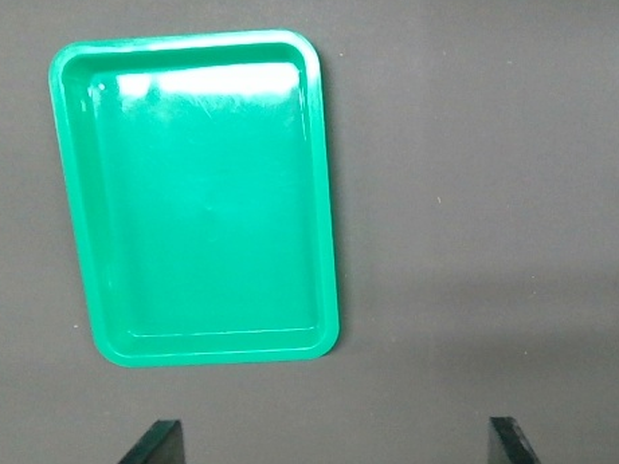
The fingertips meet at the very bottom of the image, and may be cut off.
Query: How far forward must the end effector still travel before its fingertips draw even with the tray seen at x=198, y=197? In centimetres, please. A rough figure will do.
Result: approximately 39 centimetres
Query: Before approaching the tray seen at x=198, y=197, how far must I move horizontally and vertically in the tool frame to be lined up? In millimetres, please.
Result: 172 millimetres left and 90 millimetres up
